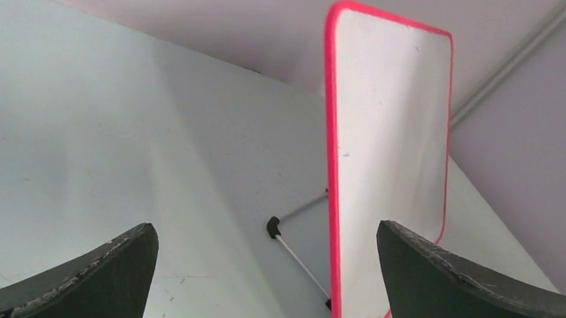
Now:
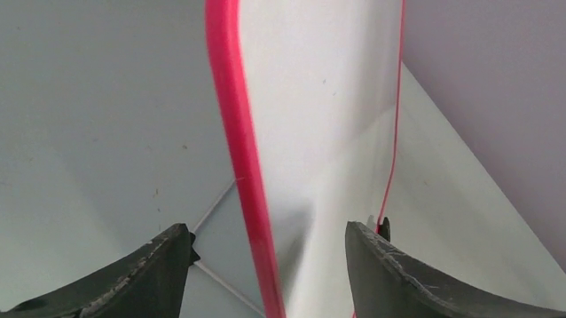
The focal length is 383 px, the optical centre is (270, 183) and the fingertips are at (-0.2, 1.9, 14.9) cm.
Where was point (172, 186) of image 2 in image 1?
[269, 192]
